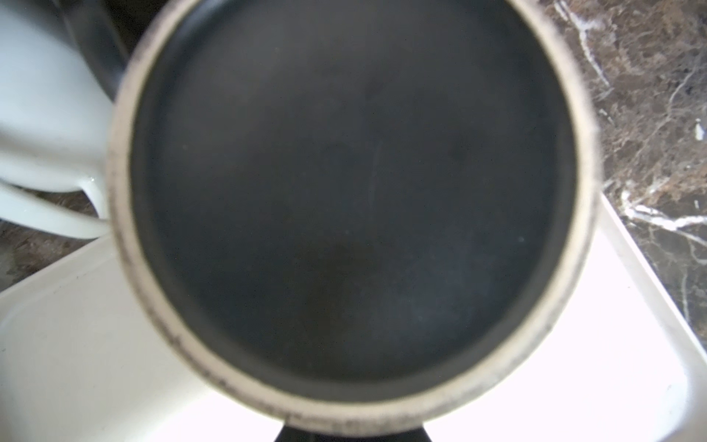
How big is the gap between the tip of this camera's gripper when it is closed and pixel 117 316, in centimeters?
15.7

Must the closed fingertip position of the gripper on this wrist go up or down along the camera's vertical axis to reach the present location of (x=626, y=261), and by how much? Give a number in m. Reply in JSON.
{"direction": "up", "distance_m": 0.028}

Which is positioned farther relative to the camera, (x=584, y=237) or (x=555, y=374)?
(x=555, y=374)

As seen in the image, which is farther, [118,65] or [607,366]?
[607,366]

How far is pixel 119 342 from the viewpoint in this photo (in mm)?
152

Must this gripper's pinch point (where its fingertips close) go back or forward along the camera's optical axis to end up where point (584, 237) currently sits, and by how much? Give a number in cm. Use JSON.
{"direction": "back", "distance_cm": 4.5}

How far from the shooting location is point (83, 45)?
83mm

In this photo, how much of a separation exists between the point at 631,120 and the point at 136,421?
1.223ft

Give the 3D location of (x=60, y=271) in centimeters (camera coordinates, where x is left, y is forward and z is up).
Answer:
(17.8, 15.1, -2.8)

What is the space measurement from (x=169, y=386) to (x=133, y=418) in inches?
1.02

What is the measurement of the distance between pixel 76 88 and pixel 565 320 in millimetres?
299

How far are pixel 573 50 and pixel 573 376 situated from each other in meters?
0.21

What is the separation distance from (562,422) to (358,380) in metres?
0.18

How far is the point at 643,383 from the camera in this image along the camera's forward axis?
0.494 feet

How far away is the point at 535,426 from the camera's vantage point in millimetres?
148

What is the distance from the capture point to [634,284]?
15.6 cm

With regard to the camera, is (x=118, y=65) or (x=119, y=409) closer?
(x=118, y=65)

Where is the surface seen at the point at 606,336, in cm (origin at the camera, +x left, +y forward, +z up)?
(-16.0, 15.4, -6.7)

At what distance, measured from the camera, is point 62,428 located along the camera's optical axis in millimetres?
146

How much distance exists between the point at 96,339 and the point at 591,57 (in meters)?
0.38

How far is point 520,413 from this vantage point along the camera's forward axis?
14.9 cm

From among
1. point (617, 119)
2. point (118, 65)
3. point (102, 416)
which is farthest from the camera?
point (617, 119)

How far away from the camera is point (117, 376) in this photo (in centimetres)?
15.0

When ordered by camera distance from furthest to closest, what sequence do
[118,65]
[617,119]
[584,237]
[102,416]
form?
1. [617,119]
2. [102,416]
3. [118,65]
4. [584,237]

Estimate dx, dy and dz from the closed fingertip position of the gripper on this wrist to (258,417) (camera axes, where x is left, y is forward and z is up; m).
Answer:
(0.055, 0.054, -0.059)

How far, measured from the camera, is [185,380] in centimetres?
15.0

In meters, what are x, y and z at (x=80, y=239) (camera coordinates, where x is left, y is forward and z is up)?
(0.178, 0.162, -0.011)
